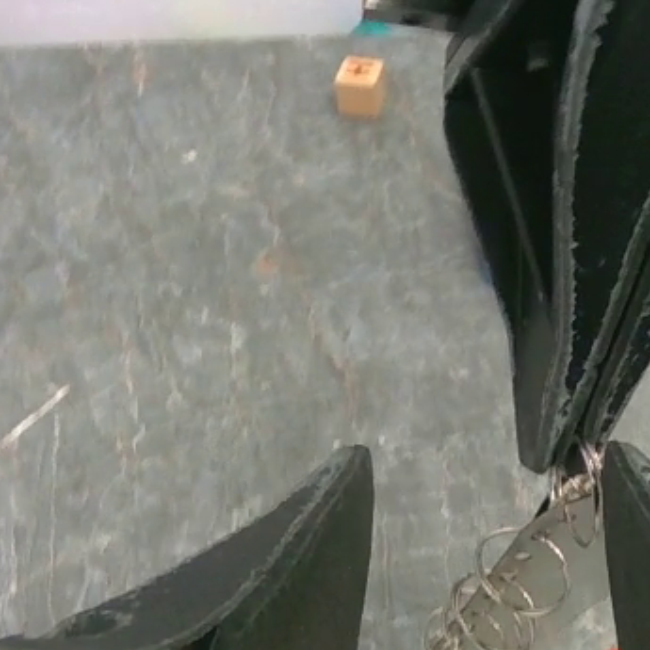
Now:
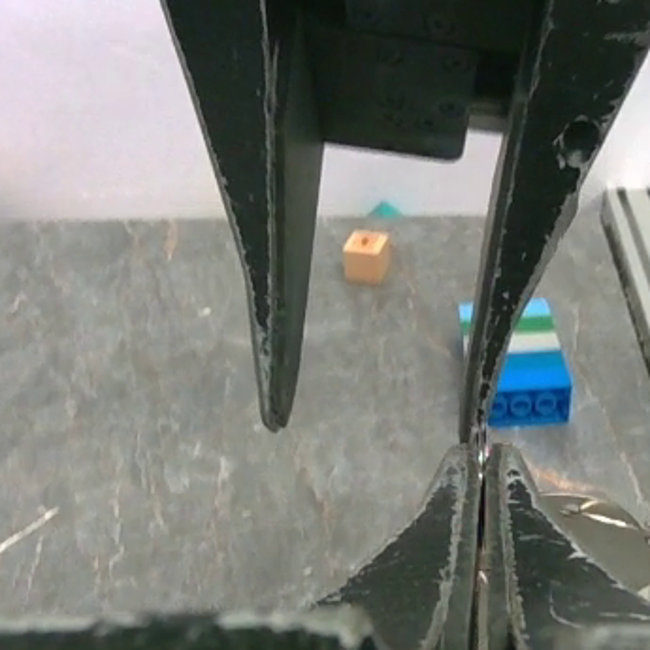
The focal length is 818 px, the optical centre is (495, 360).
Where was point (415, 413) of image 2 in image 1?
[429, 269]
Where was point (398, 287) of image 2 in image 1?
[397, 121]
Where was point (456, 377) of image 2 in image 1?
[469, 226]
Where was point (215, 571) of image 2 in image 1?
[242, 448]
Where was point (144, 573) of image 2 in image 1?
[169, 452]
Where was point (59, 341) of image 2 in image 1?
[35, 196]
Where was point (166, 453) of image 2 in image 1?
[172, 321]
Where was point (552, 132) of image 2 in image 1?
moved
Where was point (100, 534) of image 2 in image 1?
[118, 412]
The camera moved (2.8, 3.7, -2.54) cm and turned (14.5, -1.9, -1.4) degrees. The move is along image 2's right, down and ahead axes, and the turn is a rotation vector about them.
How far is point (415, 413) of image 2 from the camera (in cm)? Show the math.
Match in image 1: (429, 269)
Lens distortion: small
Corrected for the turn = (429, 269) rotated by (-14.5, 1.9, 1.4) degrees = (456, 476)
Disparity in y = 476 − 413 = 63 px
Pixels from centre = 476 − 360 = 116 px
Depth = (focal length × move down − pixels from centre × move ahead) / disparity = (818 × 3.7 − 116 × (-2.54)) / 63 = (3026.6 − (-294.64)) / 63 = 3321.24 / 63 = 52.7 cm
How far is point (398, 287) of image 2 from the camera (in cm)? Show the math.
Match in image 1: (397, 121)
Lens distortion: small
Corrected for the turn = (397, 121) rotated by (-14.5, 1.9, 1.4) degrees = (431, 333)
Disparity in y = 333 − 287 = 46 px
Pixels from centre = 333 − 360 = -27 px
Depth = (focal length × move down − pixels from centre × move ahead) / disparity = (818 × 3.7 − (-27) × (-2.54)) / 46 = (3026.6 − 68.58) / 46 = 2958.02 / 46 = 64.3 cm
